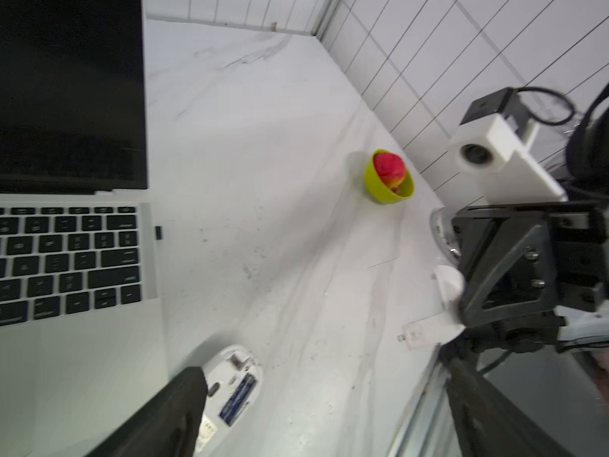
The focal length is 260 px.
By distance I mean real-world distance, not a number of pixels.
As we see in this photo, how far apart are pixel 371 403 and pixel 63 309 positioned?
34.7cm

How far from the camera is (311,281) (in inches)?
14.48

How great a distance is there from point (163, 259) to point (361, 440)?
30.4 cm

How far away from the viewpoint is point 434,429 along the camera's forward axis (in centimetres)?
36.0

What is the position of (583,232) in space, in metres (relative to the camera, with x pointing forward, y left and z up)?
(0.152, -0.172, -0.002)

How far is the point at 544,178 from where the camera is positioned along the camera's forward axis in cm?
14.5

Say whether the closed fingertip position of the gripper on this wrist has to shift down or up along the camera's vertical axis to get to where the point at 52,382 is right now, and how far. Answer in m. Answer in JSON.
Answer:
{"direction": "down", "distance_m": 0.062}

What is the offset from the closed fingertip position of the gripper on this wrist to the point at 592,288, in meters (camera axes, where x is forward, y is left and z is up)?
(0.052, -0.169, 0.017)

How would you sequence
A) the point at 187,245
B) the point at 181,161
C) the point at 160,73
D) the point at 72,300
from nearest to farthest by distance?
the point at 72,300
the point at 187,245
the point at 181,161
the point at 160,73

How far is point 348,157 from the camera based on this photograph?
0.546 meters

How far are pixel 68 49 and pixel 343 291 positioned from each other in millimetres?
368

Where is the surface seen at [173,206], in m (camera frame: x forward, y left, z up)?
(0.317, 0.159, 0.025)

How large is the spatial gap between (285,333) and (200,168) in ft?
0.770

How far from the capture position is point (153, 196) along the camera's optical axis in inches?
12.22

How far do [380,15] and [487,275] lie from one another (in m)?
0.748

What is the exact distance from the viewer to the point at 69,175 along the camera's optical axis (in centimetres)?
26.5

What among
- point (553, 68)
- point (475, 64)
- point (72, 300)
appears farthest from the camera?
point (475, 64)

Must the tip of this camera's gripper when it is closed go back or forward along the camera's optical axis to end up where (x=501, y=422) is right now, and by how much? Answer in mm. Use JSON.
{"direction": "back", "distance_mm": 31}

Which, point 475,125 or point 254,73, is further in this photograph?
point 254,73

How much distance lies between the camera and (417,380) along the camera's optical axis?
38.4 centimetres

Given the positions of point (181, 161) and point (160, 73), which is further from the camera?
point (160, 73)

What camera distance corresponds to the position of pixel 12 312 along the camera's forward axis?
0.213 m

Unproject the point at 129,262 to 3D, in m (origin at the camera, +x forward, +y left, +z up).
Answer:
(0.267, 0.178, -0.033)

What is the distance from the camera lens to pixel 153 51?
409mm

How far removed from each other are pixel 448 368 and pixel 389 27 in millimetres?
740

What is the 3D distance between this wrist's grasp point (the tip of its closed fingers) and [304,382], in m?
0.240

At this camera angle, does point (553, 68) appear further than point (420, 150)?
No
